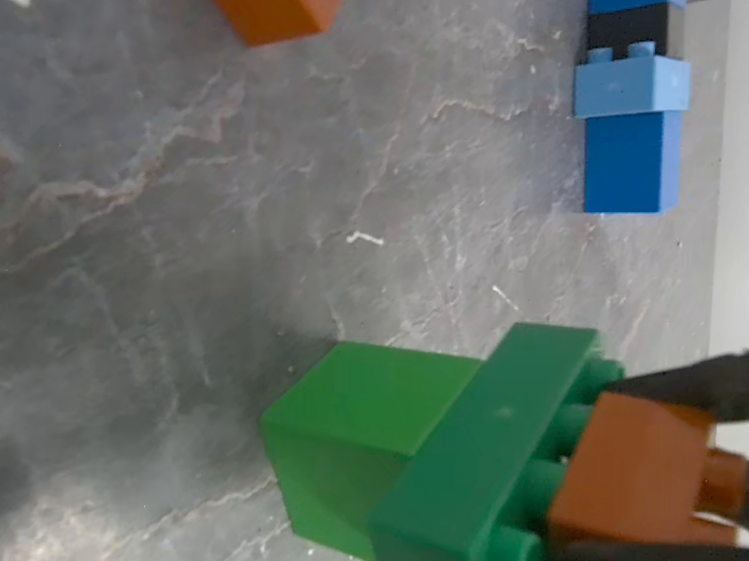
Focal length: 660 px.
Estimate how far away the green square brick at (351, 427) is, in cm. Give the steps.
Actual span ≈ 4.4 cm
Opposite edges: (295, 530), (395, 348)
Apparent span = sqrt((395 - 295)^2 + (530 - 348)^2) = 208 px
Distance from the camera = focal length * actual span / apparent span = 660 * 4.4 / 208 = 14.0 cm
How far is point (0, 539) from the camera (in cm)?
9.7
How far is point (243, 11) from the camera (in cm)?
12.0
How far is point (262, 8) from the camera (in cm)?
11.8
